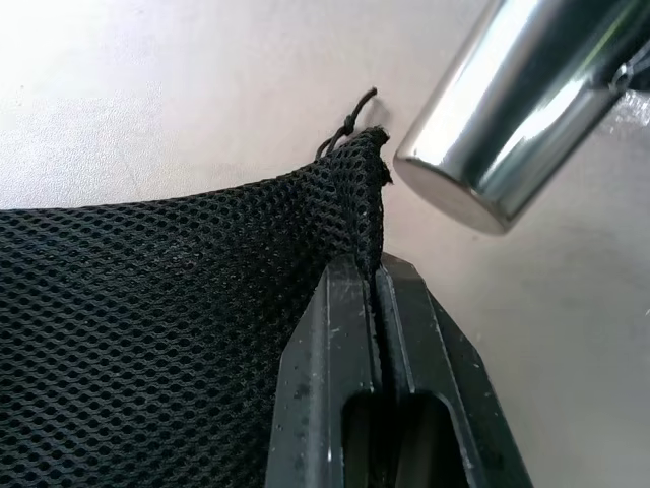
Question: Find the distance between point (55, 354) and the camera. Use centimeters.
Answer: 10.4 centimeters

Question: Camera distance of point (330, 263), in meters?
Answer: 0.079 meters

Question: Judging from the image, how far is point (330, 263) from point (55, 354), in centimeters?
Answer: 8.1 centimeters

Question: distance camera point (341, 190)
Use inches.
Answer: 4.0 inches

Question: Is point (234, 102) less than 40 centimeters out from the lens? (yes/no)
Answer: Yes

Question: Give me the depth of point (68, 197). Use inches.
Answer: 5.3 inches

